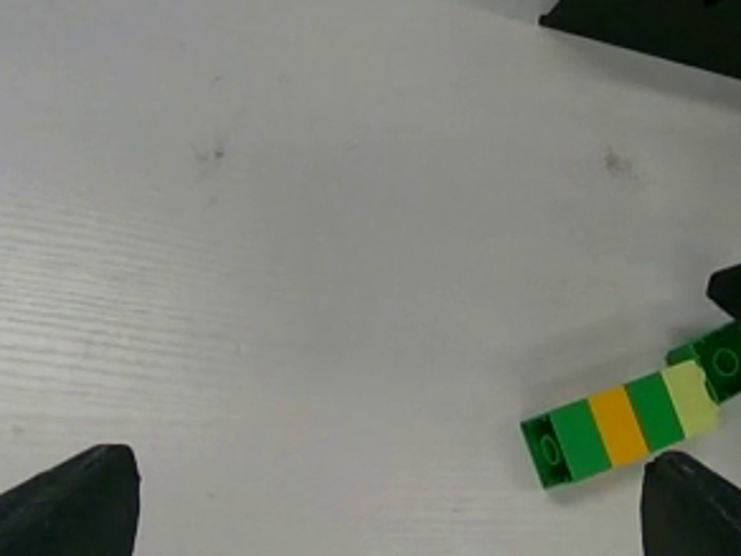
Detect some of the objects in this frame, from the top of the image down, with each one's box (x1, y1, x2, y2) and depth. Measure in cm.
1. green block: [627, 373, 685, 452]; 42.6 cm
2. orange block: [589, 386, 650, 467]; 42.0 cm
3. green block: [523, 401, 612, 487]; 41.1 cm

